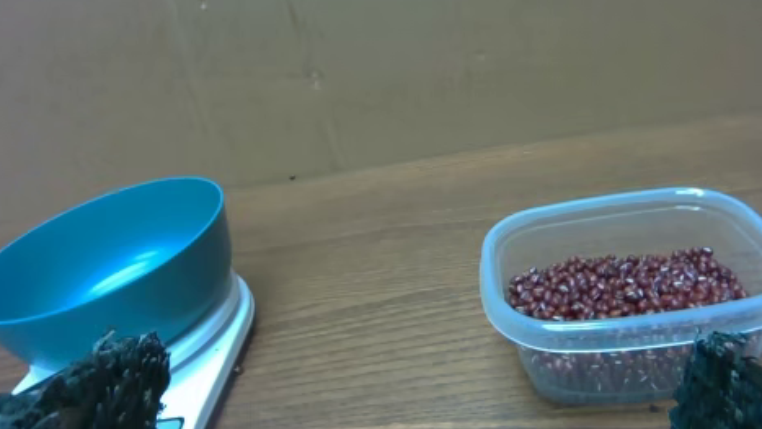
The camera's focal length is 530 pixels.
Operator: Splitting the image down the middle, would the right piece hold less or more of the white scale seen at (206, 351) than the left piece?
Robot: Less.
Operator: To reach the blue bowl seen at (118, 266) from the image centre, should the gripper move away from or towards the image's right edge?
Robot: Away from.
